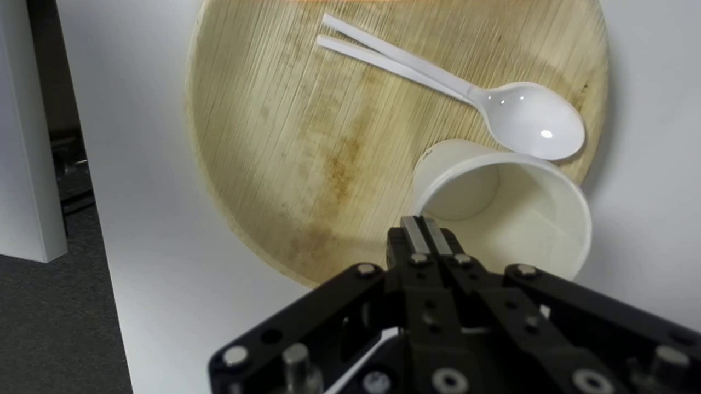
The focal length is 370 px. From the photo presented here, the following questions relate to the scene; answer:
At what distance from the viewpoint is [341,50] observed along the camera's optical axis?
23.3cm

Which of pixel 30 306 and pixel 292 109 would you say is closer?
pixel 292 109

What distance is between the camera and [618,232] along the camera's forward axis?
0.269m

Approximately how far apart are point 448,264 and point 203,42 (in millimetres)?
192

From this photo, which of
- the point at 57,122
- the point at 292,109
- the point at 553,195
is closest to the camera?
the point at 553,195

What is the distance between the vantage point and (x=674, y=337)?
0.091 meters

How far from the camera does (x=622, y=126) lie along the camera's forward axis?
0.245 m

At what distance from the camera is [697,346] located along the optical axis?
8.6cm

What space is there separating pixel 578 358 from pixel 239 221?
0.738ft

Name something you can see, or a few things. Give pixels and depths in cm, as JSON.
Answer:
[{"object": "white cup", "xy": [510, 208], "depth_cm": 23.6}, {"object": "white spoon", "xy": [536, 120], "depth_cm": 21.3}, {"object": "wooden-looking plate", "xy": [263, 137], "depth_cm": 26.3}]

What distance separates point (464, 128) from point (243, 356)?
206 millimetres

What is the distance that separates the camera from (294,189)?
27.6cm

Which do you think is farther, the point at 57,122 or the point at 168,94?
the point at 57,122

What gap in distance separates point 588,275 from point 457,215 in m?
0.117

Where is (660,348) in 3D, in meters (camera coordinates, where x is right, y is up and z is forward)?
(0.073, -0.035, 0.086)

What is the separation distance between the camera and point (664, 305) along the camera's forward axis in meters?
0.281

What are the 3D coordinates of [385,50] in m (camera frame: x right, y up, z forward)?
(0.025, 0.088, 0.225)

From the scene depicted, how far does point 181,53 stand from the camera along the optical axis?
28.6cm
